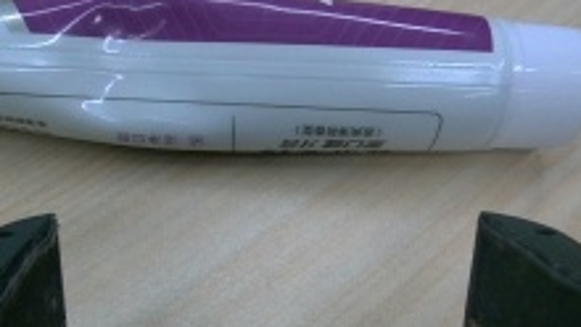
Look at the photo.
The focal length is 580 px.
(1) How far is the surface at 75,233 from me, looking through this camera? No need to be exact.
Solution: 13 cm, roughly.
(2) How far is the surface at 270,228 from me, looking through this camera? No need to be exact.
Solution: 13 cm, roughly.
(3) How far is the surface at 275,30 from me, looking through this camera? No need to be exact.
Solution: 13 cm, roughly.
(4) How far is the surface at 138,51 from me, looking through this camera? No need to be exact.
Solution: 12 cm, roughly.
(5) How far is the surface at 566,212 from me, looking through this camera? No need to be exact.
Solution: 14 cm, roughly.
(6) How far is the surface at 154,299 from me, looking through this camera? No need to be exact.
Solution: 12 cm, roughly.
